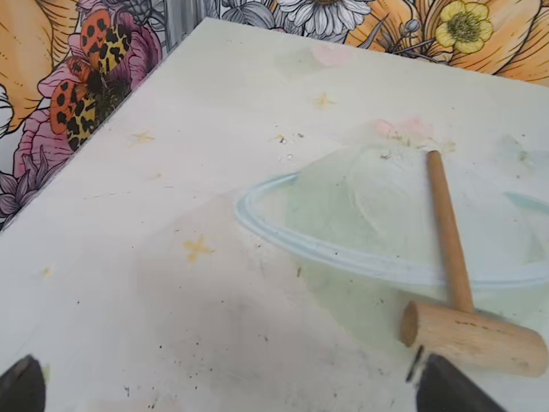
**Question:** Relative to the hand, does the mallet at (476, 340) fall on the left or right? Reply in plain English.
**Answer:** To bring the tool in line with the mallet at (476, 340), nudge it right.

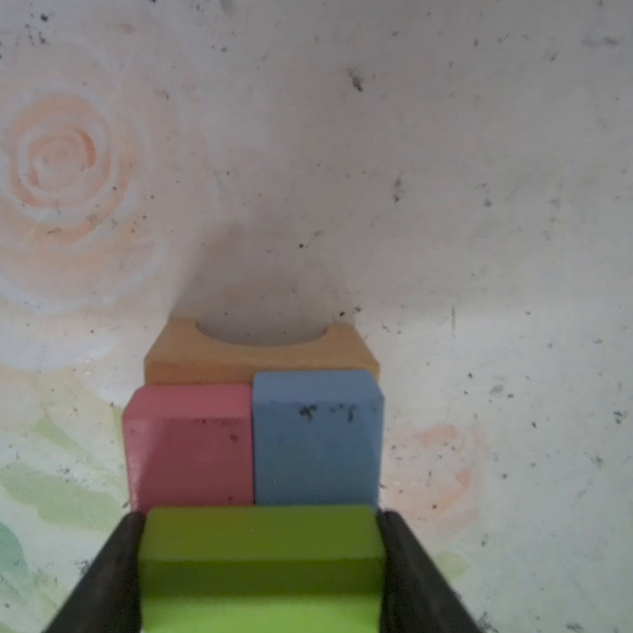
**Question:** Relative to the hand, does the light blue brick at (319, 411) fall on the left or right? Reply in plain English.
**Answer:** To bring the tool in line with the light blue brick at (319, 411), nudge it right.

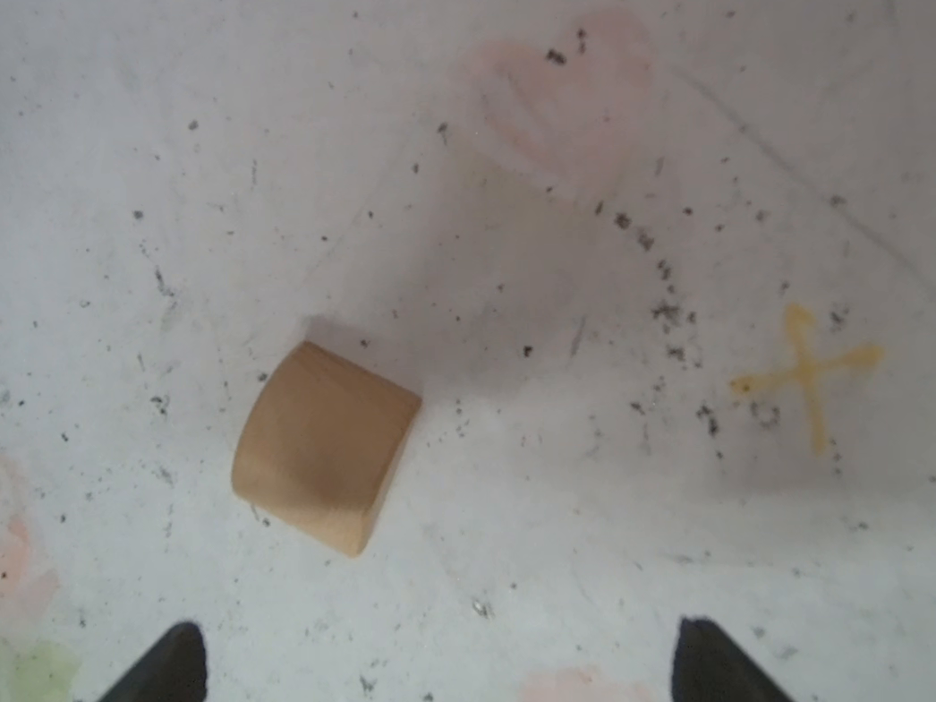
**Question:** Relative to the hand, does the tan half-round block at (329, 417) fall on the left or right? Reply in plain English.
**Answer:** To bring the tool in line with the tan half-round block at (329, 417), nudge it left.

